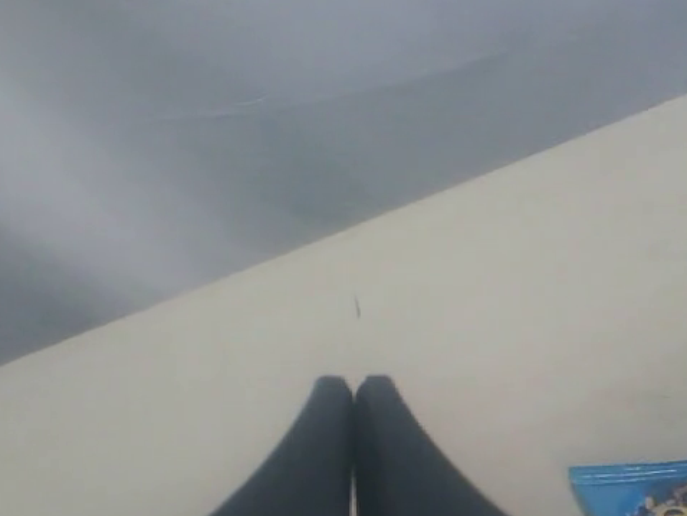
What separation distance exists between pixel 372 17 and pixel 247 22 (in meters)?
0.131

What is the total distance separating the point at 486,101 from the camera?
832 mm

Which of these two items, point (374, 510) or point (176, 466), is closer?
point (374, 510)

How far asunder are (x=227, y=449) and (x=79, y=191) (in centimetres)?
39.5

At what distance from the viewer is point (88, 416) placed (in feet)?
1.528

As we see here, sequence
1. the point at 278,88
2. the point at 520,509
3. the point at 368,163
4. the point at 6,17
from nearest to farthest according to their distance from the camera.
the point at 520,509
the point at 6,17
the point at 278,88
the point at 368,163

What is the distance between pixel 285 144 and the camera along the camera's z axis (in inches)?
30.74

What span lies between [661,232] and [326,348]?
9.15 inches

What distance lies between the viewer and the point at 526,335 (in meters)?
0.427

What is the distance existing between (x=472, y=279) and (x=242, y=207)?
1.316ft

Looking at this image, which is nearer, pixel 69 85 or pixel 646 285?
pixel 646 285

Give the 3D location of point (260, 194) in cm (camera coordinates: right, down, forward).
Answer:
(-9.4, -7.2, 80.9)

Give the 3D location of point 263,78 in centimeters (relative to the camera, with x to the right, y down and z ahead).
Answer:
(-8.1, -18.4, 72.5)

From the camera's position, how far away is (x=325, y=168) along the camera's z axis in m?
0.819

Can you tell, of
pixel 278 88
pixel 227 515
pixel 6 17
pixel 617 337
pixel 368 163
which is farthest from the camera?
pixel 368 163

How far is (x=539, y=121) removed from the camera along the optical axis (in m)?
0.866

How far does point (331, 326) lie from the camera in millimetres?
468

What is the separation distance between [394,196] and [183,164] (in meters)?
0.267

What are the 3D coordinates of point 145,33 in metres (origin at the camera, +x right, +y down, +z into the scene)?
(-0.181, -0.205, 0.655)

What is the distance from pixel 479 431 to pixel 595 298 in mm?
118

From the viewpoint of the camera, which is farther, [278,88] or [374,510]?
[278,88]

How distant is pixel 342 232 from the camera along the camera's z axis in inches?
21.00

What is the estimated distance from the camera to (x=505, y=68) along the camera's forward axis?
0.810 m
